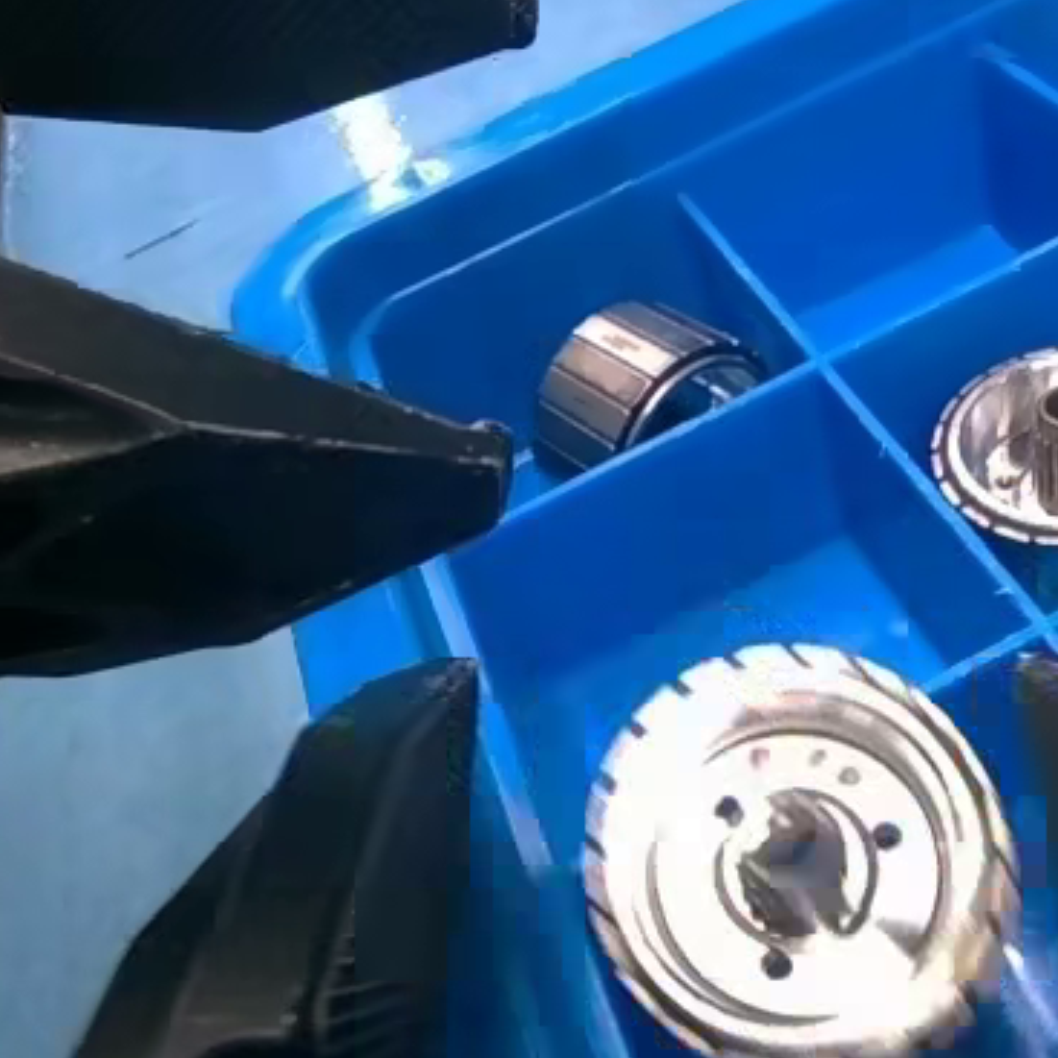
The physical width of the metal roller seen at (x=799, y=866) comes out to 42 mm.
